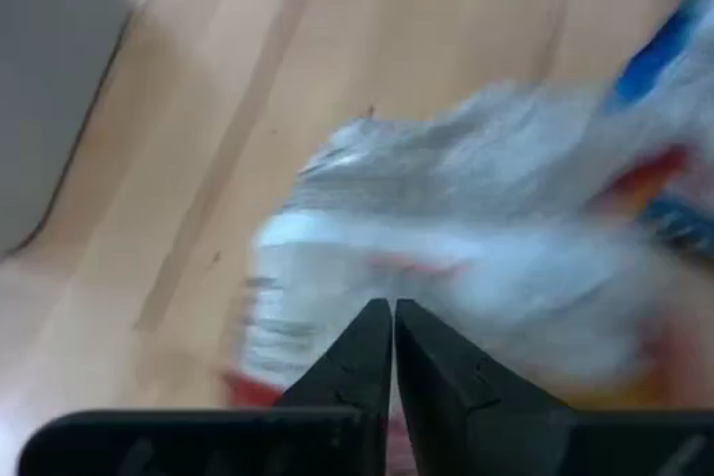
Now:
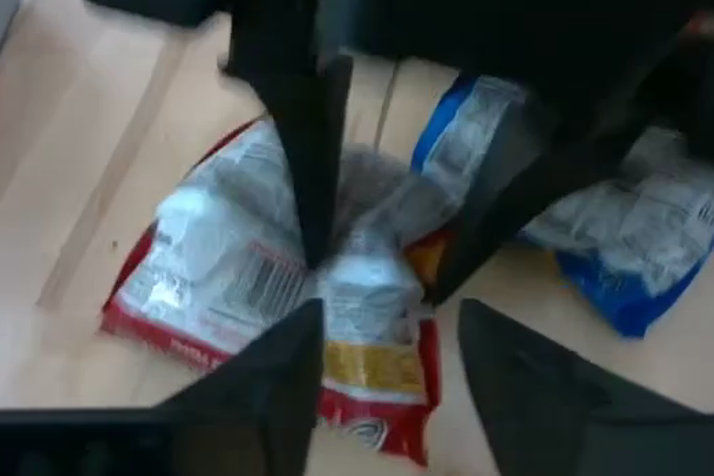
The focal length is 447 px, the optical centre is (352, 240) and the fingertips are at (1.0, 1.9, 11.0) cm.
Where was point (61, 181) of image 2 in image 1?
[165, 188]
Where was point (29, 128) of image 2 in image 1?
[137, 134]
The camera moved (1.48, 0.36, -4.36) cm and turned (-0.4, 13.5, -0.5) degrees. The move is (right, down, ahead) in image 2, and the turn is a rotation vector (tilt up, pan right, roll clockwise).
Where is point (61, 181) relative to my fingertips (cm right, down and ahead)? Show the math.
Same point in image 1: (165, 188)
Lens distortion: small, but the shift is too small to rely on once the turn is undone
Depth by eye: about 22.7 cm
Right of the camera: about -15.0 cm
Down from the camera: about -3.0 cm
Offset = (right, down, depth) - fingertips = (-15.0, -3.0, 22.7) - (1.0, 1.9, 11.0) = (-16.0, -4.9, 11.7) cm
Between the fingers? no
